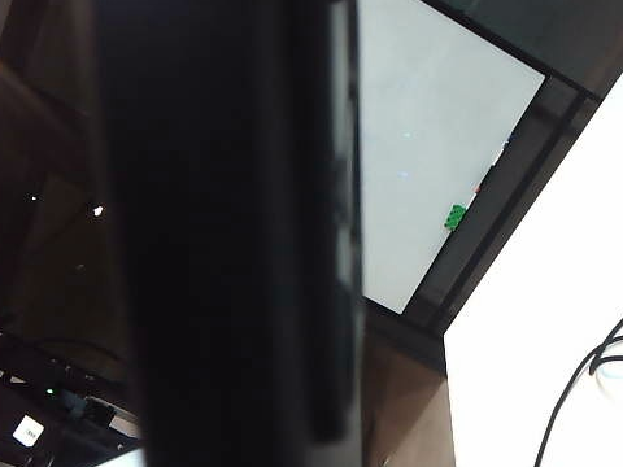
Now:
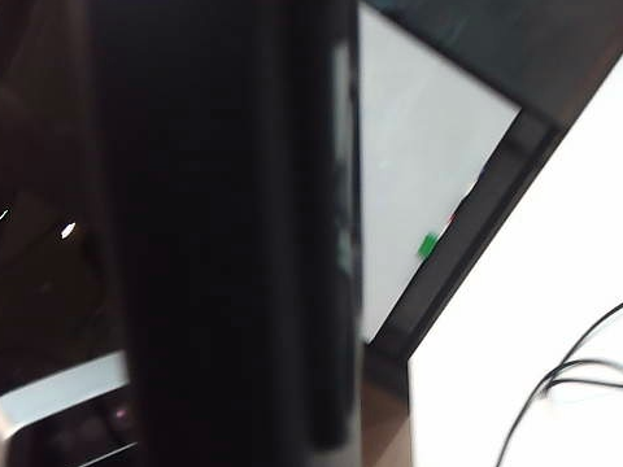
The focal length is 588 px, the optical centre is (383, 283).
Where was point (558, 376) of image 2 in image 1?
[605, 353]
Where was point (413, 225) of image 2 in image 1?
[439, 195]
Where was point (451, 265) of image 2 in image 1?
[479, 235]
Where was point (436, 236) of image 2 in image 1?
[465, 205]
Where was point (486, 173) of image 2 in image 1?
[513, 139]
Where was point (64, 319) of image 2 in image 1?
[98, 302]
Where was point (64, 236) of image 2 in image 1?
[96, 215]
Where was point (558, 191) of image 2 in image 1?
[597, 158]
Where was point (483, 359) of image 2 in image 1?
[521, 338]
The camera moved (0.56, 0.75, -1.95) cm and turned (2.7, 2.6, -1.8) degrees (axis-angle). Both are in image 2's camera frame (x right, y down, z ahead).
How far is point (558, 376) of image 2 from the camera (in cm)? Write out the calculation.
Same point in image 1: (605, 353)
Lens distortion: small
With the camera's turn undone = (605, 353) rotated by (-2.7, -2.6, 1.8) degrees = (574, 386)
Shift in x = 574 − 558 = 16 px
Pixels from centre = 574 − 383 = 191 px
Depth = (focal length × move right − pixels from centre × move ahead) ÷ shift = (588 × 0.56 − 191 × (-1.95)) ÷ 16 = (329.28 − (-372.45)) ÷ 16 = 701.73 ÷ 16 = 43.9 cm
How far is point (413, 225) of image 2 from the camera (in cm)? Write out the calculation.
Same point in image 1: (439, 195)
Lens distortion: small
With the camera's turn undone = (439, 195) rotated by (-2.7, -2.6, 1.8) degrees = (414, 225)
Shift in x = 414 − 413 = 1 px, too small to triangulate
Depth by eye ≈ 243.9 cm
